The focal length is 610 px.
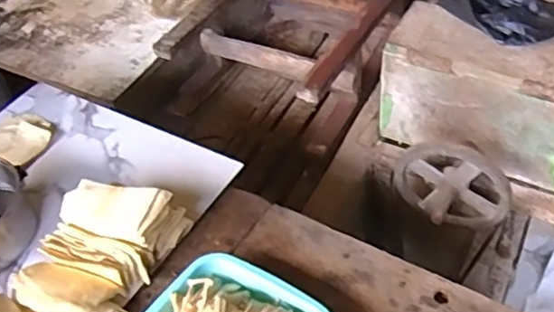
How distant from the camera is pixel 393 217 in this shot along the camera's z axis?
49.99 inches

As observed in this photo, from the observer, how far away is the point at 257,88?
1712 millimetres

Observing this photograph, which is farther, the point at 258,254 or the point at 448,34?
the point at 448,34

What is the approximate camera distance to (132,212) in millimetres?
816

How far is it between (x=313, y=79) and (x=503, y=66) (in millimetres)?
447

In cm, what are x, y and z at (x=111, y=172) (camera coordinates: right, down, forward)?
(-26.9, 2.6, 99.4)

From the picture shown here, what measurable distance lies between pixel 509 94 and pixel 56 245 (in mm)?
726

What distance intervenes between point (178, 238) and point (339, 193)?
0.43 metres

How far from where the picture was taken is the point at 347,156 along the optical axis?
123.7 centimetres

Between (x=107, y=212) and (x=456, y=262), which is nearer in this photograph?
(x=107, y=212)

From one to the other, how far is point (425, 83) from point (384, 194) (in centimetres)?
28.6

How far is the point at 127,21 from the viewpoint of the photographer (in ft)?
5.42

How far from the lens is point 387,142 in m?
1.20

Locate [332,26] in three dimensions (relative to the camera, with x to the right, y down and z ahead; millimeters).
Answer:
(161, -377, 1771)

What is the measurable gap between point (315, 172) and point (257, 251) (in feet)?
1.82

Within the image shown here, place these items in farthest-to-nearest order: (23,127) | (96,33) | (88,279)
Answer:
(96,33)
(23,127)
(88,279)

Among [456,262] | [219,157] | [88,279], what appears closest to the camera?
[88,279]

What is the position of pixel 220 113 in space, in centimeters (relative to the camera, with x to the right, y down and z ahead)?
(-14.6, -11.1, 159.1)

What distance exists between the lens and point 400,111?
3.713ft

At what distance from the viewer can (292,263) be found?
2.798 ft

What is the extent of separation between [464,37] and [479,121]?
15.0 centimetres

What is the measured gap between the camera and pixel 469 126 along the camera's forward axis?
107.7cm

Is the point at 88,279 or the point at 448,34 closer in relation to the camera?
the point at 88,279
